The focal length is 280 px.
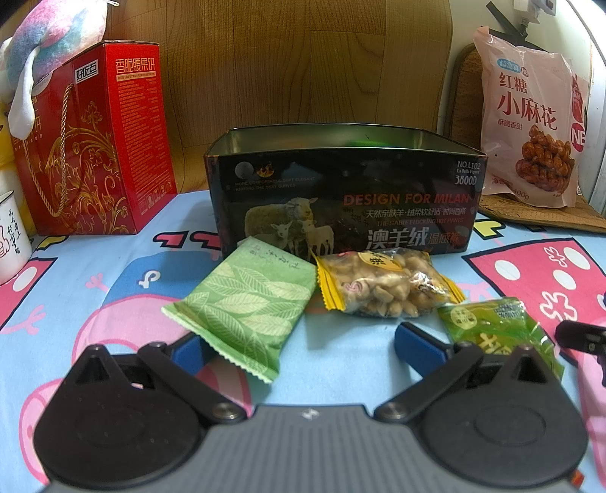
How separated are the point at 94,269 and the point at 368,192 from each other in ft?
0.80

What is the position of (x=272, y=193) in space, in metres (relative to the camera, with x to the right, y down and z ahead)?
(-0.024, -0.042, 0.173)

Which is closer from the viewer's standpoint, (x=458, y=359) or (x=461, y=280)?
(x=458, y=359)

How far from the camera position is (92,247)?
0.765 feet

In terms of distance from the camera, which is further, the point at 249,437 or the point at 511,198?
the point at 511,198

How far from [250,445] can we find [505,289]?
214 mm

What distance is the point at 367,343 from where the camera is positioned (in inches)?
5.99

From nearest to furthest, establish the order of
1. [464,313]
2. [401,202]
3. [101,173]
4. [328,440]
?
[328,440]
[464,313]
[401,202]
[101,173]

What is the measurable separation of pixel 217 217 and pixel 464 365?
0.17 meters

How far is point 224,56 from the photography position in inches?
10.55

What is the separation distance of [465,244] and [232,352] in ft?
0.68

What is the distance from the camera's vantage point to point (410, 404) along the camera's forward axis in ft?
0.20

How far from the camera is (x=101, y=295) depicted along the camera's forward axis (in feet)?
0.58

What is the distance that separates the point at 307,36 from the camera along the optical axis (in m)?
0.26

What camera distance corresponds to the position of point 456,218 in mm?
203

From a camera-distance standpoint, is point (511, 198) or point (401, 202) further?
point (511, 198)

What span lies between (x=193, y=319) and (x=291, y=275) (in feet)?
0.21

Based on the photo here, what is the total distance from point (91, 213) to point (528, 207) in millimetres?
550

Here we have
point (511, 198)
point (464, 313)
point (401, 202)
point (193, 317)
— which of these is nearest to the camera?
point (193, 317)

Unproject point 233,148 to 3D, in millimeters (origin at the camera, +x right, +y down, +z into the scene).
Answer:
(-78, -113, 262)

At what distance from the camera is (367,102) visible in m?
0.33

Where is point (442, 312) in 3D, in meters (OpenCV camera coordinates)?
(0.084, 0.033, 0.164)

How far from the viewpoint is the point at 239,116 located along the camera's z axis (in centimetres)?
32.8
